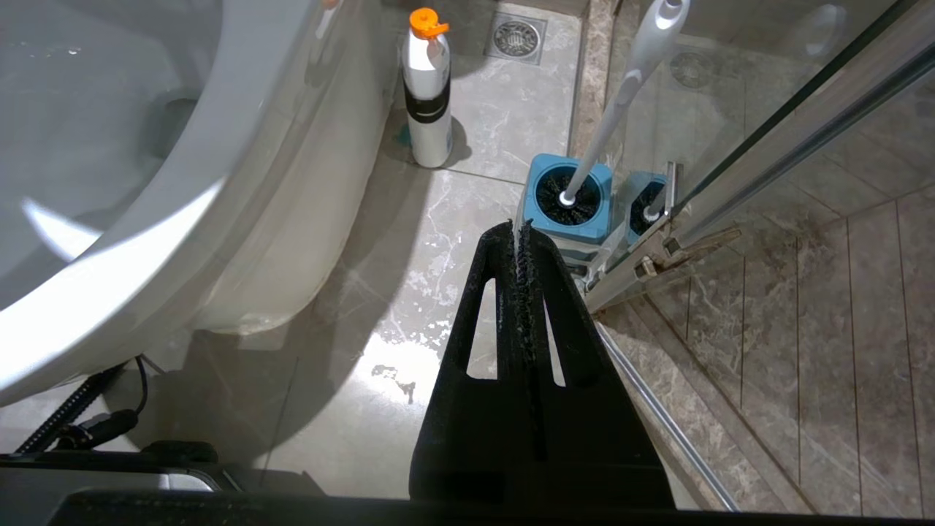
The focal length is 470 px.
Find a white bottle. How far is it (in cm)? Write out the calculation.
Position in the image: (428, 96)
Edges: (404, 88), (450, 87)
Size in pixels = sqrt((450 - 404)**2 + (88 - 87)**2) = 46 px
True size ~ 5.7 cm
Distance from the camera = focal length * true size / size in pixels = 470 * 5.7 / 46 = 58.2 cm
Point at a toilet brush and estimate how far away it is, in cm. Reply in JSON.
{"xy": [621, 102], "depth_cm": 39.0}
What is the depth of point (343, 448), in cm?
63.2
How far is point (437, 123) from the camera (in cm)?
64.3
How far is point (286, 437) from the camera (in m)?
0.635
